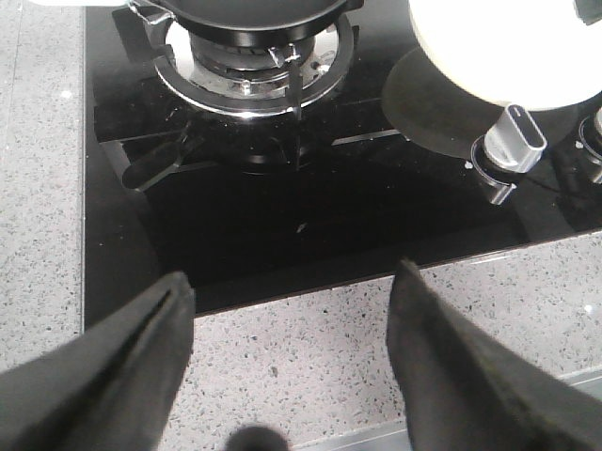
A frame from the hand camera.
**Less than 600 millimetres from the camera: is that where the point at (x=80, y=184) is? True or false?**
true

**What's the camera's distance to the point at (x=93, y=134)?**
366 millimetres

**Work out how far the point at (x=366, y=360) is from the camera's viewpoint.**
280 millimetres

**What is the distance between the point at (x=80, y=184) and the point at (x=366, y=360), measured point to point?**
238 millimetres

**Of the point at (x=490, y=363) and the point at (x=420, y=292), which one is farther from the camera?**
the point at (x=420, y=292)

**Range to the point at (x=177, y=303)?**
101 millimetres

**What's the range from the camera to the point at (x=207, y=85)?**
380 millimetres

